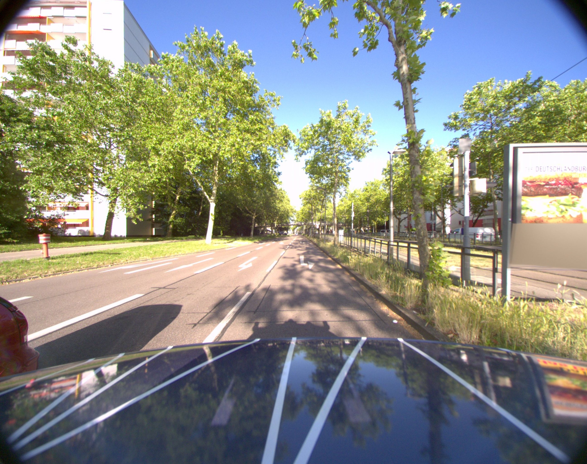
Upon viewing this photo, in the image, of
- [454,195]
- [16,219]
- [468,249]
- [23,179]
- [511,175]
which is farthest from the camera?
[23,179]

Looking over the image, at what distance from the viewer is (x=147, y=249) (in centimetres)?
1568

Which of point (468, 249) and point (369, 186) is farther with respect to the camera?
point (369, 186)

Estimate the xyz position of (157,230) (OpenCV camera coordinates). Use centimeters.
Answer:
(-2838, -68, 4252)

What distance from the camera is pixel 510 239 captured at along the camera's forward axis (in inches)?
127

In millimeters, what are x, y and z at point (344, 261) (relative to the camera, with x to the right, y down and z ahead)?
(2362, 1272, 9729)

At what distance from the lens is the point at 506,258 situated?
3257 mm

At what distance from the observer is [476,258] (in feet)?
12.5

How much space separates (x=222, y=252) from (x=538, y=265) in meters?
18.2

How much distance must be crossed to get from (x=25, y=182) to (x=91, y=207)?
2450 cm

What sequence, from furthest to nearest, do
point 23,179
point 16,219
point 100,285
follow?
point 23,179, point 16,219, point 100,285

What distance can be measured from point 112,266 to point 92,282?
146 inches

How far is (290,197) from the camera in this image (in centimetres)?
6588

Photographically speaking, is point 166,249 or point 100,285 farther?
point 166,249

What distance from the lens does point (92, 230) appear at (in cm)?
3413

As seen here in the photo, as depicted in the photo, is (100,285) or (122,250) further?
(122,250)

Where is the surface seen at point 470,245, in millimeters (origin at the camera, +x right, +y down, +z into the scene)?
(4638, 283, 5437)

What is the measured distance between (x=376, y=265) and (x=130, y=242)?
23.2 m

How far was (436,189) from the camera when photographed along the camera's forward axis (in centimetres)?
420

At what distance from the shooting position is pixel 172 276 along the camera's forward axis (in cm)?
863

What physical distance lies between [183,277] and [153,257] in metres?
7.01

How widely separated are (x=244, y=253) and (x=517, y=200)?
1647 cm

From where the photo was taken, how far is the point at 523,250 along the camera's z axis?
10.4 feet
